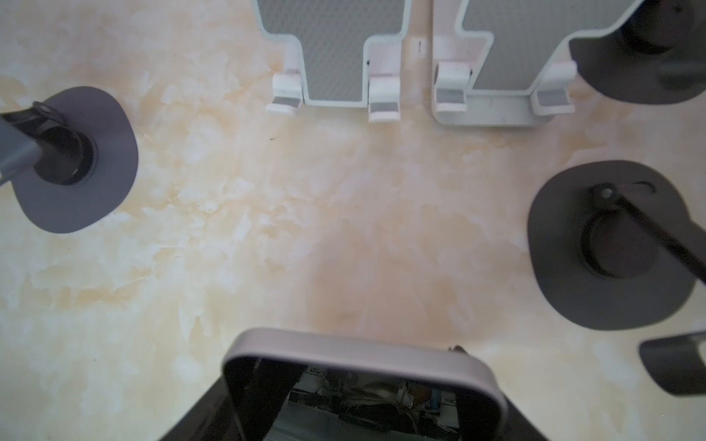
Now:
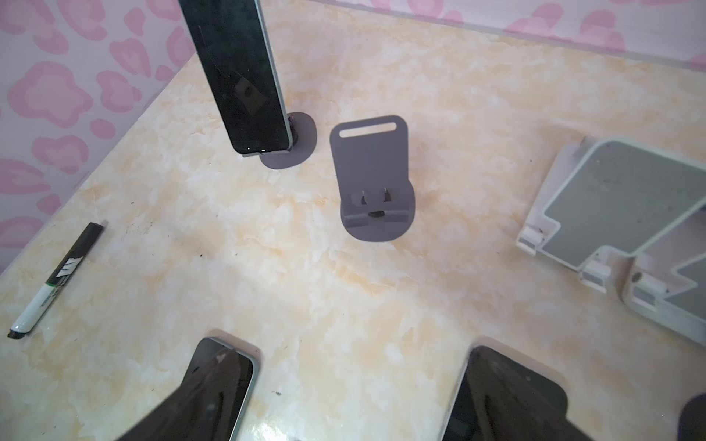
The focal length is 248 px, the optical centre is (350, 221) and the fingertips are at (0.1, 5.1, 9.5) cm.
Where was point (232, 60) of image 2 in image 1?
out of view
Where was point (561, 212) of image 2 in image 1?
[286, 15]
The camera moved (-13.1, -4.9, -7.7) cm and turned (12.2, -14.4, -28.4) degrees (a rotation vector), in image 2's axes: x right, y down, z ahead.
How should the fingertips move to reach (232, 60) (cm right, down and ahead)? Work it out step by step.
In image 1: out of view, so can't triangulate
Depth by eye ≈ 23.1 cm
Right of the camera ≈ -11.0 cm
Down from the camera ≈ -14.0 cm
From the fingertips = (right, down, depth) − fingertips = (-11.0, -14.0, 23.1) − (0.1, 5.1, 9.5) = (-11.1, -19.1, 13.6) cm
Between the fingers? no
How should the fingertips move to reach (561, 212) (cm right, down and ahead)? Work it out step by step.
In image 1: (286, 15)
Lens distortion: small
Corrected for the turn = (286, 15) rotated by (-12.2, 14.4, 28.4) degrees = (432, 98)
Parallax in x = 432 − 561 = -129 px
Pixels from centre = 432 − 350 = 82 px
Depth = (focal length × move right − pixels from centre × move ahead) ÷ parallax = (248 × (-13.1) − 82 × (-7.7)) ÷ (-129) = (-3248.8 − (-631.4)) ÷ (-129) = -2617.4 ÷ (-129) = 20.3 cm
Right of the camera = (x − centre x) × depth ÷ focal length = (561 − 350) × 20.3 ÷ 248 = 17.3 cm
Down from the camera = (y − centre y) × depth ÷ focal length = (212 − 221) × 20.3 ÷ 248 = -0.7 cm
From the fingertips = (right, down, depth) − fingertips = (17.3, -0.7, 20.3) − (0.1, 5.1, 9.5) = (17.2, -5.8, 10.8) cm
Between the fingers? no
